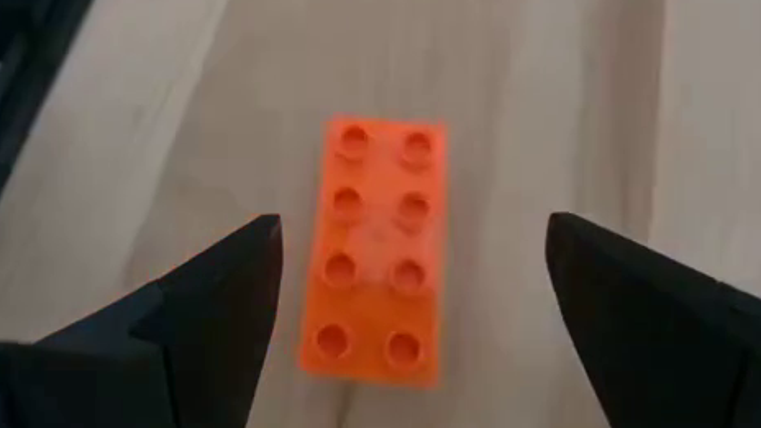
Please report the distance between the lens and the small orange studded plastic brick. [meters]
Answer:
0.13m
longest dimension the small orange studded plastic brick
[meters]
Answer:
0.06m
What width must the gripper clear to close on the small orange studded plastic brick? [meters]
Answer:
0.03m
